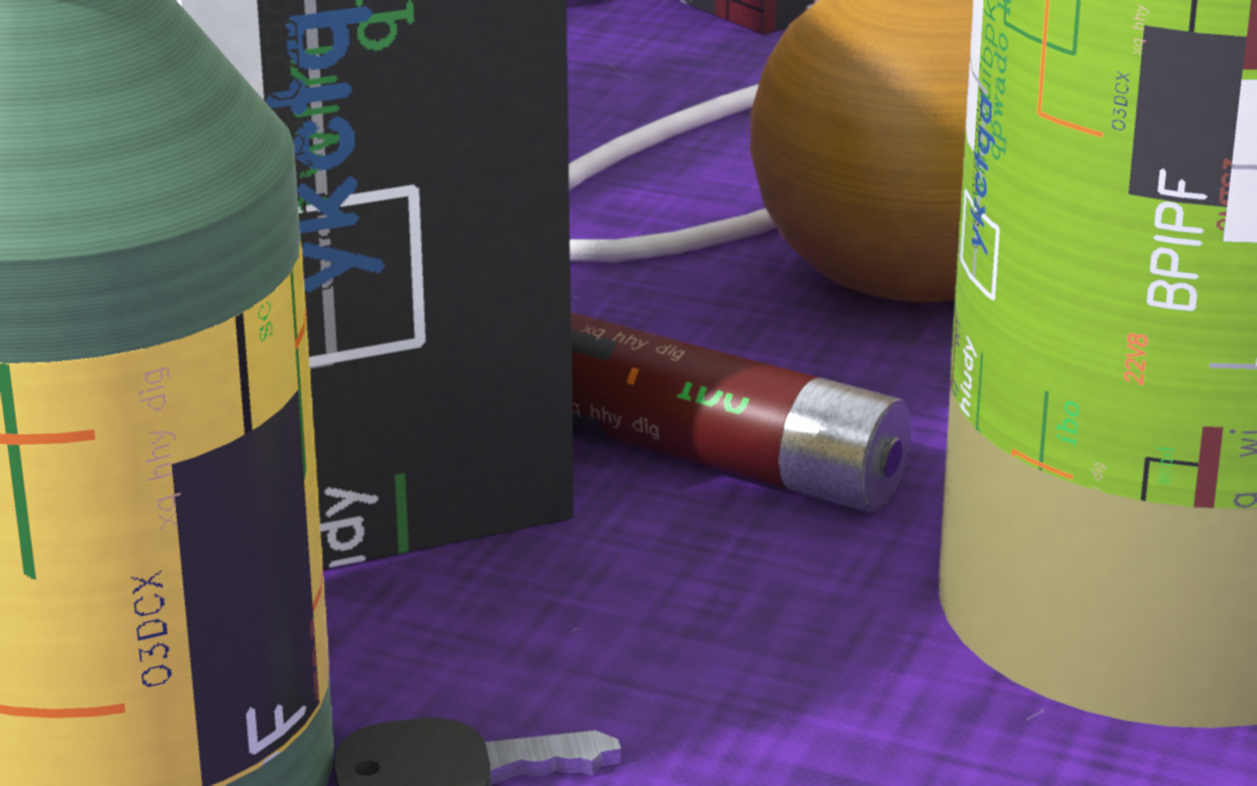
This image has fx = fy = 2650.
- the battery near 738,415 depth value: 47.5cm.
- closer to camera (the key near 462,755 vs pixel 940,467): The key near 462,755.
- farther of pixel 624,142 and pixel 349,468: Pixel 624,142.
- camera range to pixel 471,229: 43.9cm.
- the battery near 738,415 distance from pixel 1157,324: 10.6cm.
- pixel 932,484 camera distance: 48.5cm.
- lens-to-pixel 1157,324 distance: 38.6cm.
